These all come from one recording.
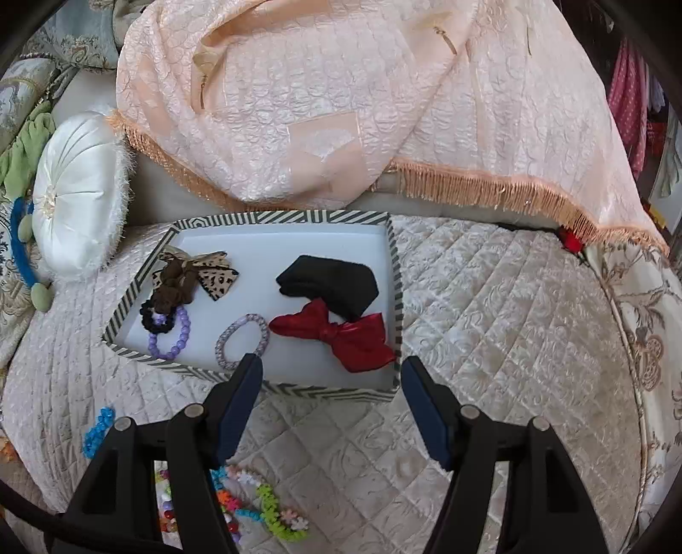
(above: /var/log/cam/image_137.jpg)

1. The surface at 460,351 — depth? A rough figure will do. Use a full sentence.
The range from the camera to the surface at 460,351 is 23 centimetres.
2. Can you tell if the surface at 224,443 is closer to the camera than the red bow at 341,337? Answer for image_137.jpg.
yes
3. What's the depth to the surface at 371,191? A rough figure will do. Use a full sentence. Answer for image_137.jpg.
The estimated depth of the surface at 371,191 from the camera is 35 centimetres.
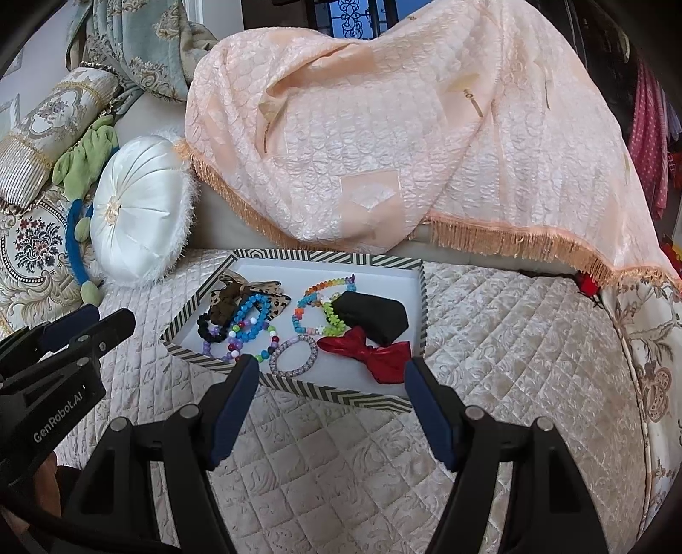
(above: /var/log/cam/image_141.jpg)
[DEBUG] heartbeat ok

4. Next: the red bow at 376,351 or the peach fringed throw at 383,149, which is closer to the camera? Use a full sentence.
In this photo, of the red bow at 376,351 and the peach fringed throw at 383,149, the one closer to the camera is the red bow.
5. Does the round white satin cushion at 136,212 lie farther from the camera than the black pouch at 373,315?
yes
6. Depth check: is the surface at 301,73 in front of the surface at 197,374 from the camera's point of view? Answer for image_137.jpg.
no
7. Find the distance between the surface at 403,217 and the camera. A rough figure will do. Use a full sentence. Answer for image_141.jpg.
From the lens, the surface at 403,217 is about 37 centimetres away.
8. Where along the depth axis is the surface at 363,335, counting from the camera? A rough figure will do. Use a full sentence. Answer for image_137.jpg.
The camera is separated from the surface at 363,335 by 22 centimetres.
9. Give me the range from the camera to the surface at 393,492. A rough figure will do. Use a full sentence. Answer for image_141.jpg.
Seen from the camera, the surface at 393,492 lies at a depth of 17 centimetres.
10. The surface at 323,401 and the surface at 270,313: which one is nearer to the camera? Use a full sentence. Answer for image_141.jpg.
Of the surface at 270,313 and the surface at 323,401, the one nearer the lens is the surface at 323,401.
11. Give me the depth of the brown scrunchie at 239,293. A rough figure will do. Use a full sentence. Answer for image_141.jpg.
From the lens, the brown scrunchie at 239,293 is about 38 centimetres away.
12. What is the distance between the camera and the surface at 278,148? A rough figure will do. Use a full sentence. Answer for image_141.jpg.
The surface at 278,148 sits 42 centimetres from the camera.
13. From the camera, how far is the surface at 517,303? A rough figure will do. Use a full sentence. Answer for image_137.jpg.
The camera is separated from the surface at 517,303 by 25 centimetres.
